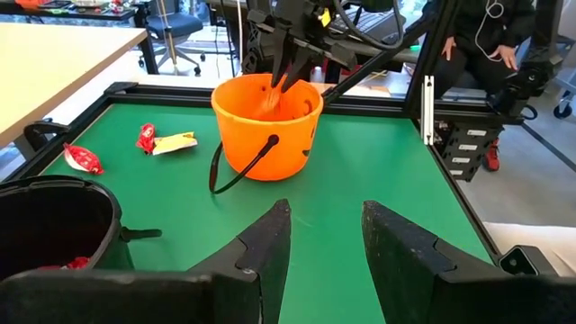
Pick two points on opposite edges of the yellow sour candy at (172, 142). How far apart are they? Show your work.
Physical span ~ 7.3 cm
Edges: (154, 146), (194, 139)
Span in pixels = sqrt((194 - 154)**2 + (146 - 139)**2) = 41 px
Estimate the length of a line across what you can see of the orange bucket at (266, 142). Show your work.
Physical span ~ 14.8 cm
Edges: (220, 133), (313, 135)
Span in pixels = sqrt((313 - 220)**2 + (135 - 133)**2) = 93 px
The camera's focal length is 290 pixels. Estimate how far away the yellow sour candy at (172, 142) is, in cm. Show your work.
Distance from the camera = focal length * physical span / span in pixels = 290 * 7.3 / 41 = 51.6 cm
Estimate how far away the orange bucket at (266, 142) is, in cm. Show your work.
Distance from the camera = focal length * physical span / span in pixels = 290 * 14.8 / 93 = 46.2 cm
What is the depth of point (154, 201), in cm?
46.0
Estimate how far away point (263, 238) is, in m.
0.07
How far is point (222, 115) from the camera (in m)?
0.42
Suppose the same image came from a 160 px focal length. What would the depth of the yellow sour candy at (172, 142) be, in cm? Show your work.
Distance from the camera = focal length * physical span / span in pixels = 160 * 7.3 / 41 = 28.5 cm
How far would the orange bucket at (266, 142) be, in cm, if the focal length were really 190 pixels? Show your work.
Distance from the camera = focal length * physical span / span in pixels = 190 * 14.8 / 93 = 30.2 cm
